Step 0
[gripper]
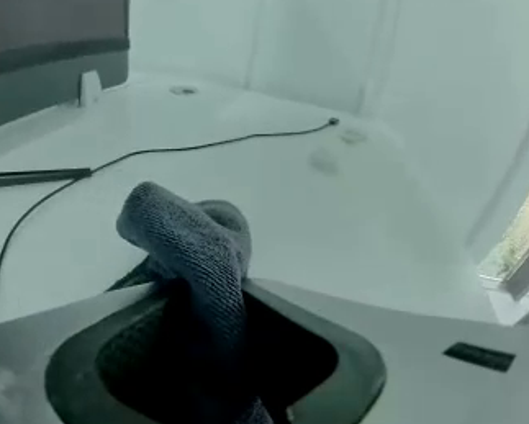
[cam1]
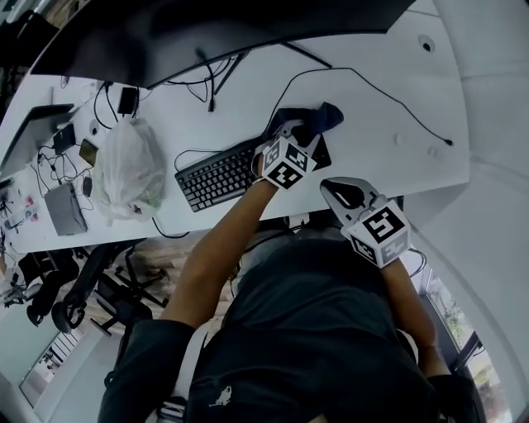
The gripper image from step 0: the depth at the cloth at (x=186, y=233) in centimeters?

10.0 cm.

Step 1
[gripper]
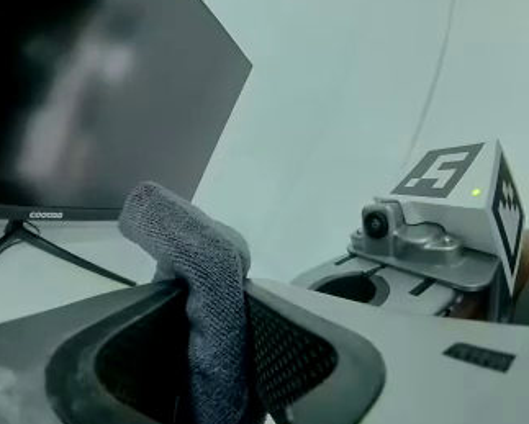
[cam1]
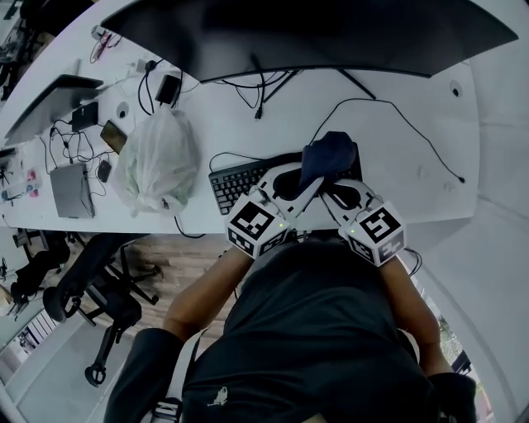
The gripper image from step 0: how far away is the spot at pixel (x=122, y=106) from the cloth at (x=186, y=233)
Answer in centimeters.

36.6 cm.

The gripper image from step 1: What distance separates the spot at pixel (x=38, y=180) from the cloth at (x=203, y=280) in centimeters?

26.0 cm.

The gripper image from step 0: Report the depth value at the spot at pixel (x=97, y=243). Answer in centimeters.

15.3 cm.

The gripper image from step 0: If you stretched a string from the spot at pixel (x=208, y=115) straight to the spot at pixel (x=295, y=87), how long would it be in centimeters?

28.7 cm.

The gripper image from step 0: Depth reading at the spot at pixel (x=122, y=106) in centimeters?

34.3 cm.

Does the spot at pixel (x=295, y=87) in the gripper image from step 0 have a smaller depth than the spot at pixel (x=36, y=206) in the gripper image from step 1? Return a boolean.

False

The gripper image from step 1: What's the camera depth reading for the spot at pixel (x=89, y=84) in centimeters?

20.0 cm.

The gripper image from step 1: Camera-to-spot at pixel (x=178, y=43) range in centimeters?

27.7 cm.

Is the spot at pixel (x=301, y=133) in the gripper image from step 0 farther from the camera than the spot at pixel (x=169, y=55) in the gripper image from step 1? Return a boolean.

True

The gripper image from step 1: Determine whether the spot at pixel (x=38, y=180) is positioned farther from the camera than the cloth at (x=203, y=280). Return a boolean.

True

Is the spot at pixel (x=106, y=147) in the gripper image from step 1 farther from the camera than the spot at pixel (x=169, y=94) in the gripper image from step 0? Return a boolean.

False

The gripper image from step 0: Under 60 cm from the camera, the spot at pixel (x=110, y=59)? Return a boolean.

True

